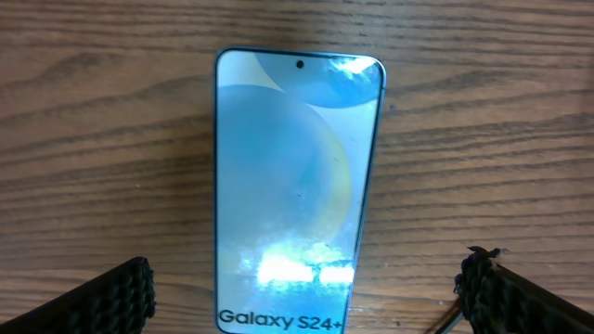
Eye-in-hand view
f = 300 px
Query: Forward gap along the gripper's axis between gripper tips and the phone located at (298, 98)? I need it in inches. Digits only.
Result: 2.5
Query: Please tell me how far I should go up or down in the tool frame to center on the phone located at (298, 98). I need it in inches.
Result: up by 1.6
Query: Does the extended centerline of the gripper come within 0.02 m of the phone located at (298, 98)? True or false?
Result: False
